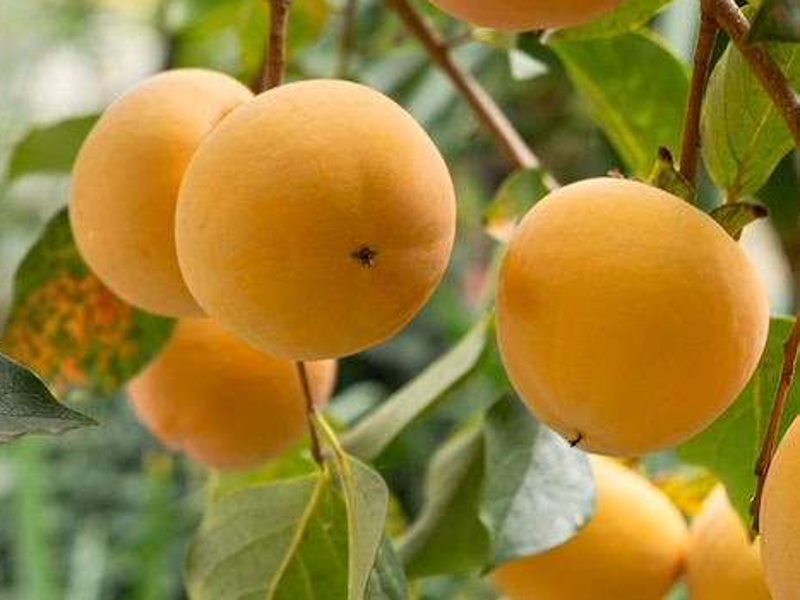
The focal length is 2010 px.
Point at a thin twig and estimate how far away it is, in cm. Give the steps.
Location: (696, 96)
Opposite edges: (689, 184), (706, 14)
Apparent size = √((706 - 689)² + (184 - 14)²) = 171 px
Real size ≈ 4.1 cm
Distance = focal length · real size / apparent size = 2010 · 4.1 / 171 = 48.2 cm
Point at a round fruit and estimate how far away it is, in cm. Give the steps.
Location: (316, 218)
Opposite edges: (209, 314), (418, 126)
Apparent size = √((418 - 209)² + (314 - 126)²) = 281 px
Real size ≈ 6.5 cm
Distance = focal length · real size / apparent size = 2010 · 6.5 / 281 = 46.5 cm
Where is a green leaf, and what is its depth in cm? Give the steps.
Location: (744, 424)
Opposite edges: (722, 480), (790, 319)
Apparent size = √((790 - 722)² + (480 - 319)²) = 175 px
Real size ≈ 5.0 cm
Distance = focal length · real size / apparent size = 2010 · 5.0 / 175 = 57.4 cm
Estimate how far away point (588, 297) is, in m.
0.460
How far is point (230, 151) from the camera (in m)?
0.467
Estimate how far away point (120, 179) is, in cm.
52.0
